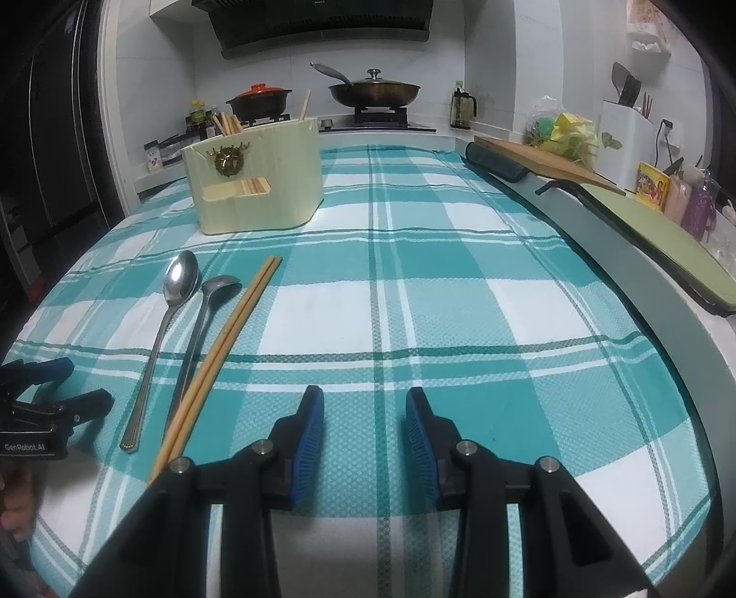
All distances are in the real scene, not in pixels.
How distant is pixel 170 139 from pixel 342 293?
101.6 cm

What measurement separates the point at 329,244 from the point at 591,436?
0.276 m

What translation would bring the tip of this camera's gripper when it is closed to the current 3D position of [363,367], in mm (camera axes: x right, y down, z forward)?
(-1, -8, 37)

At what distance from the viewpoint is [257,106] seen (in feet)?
2.386

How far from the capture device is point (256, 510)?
2.00 inches

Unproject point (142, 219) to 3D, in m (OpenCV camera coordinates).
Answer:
(-0.471, -0.212, 0.439)

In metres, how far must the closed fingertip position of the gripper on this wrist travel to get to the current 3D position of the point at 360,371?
0.035

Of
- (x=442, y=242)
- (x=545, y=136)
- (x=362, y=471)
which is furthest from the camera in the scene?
(x=545, y=136)

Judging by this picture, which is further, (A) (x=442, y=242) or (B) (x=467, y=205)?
(B) (x=467, y=205)

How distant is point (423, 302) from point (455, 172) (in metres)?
0.452

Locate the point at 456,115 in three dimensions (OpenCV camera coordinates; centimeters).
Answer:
(39.3, -86.1, 92.3)

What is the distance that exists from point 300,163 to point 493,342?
0.876 feet

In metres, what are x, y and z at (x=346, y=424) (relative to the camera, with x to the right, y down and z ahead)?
(-0.009, 0.055, 0.139)

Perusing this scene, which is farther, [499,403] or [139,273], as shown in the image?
[139,273]

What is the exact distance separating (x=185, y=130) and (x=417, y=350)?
133.8cm

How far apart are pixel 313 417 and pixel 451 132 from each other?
0.966m

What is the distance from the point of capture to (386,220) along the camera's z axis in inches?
12.47

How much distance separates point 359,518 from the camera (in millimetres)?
102

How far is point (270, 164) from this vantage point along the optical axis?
0.258m

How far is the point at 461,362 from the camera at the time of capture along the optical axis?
0.542 ft

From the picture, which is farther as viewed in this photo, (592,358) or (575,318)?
(575,318)

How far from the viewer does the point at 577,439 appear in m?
0.116

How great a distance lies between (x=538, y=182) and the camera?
1.040 feet

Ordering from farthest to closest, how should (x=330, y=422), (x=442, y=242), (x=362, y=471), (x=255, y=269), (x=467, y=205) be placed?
(x=467, y=205) → (x=442, y=242) → (x=255, y=269) → (x=330, y=422) → (x=362, y=471)

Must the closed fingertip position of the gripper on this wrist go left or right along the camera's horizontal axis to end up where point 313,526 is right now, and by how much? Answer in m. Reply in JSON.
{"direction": "left", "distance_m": 0.023}

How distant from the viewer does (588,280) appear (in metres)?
0.225

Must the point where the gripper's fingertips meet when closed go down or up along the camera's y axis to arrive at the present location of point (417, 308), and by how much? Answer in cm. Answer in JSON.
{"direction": "up", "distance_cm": 4.4}
